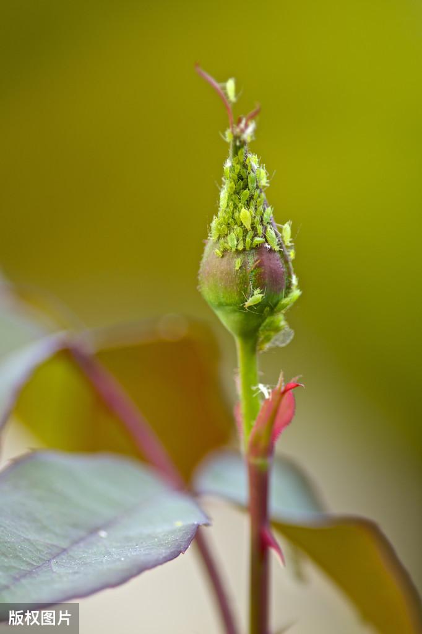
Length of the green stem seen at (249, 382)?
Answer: It's 12 mm long.
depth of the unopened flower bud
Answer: Looks like 100 mm.
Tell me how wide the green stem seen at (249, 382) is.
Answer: The green stem seen at (249, 382): about 2 mm.
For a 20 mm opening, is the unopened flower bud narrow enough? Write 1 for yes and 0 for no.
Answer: 1
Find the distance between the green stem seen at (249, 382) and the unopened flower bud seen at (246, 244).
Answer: ~18 mm
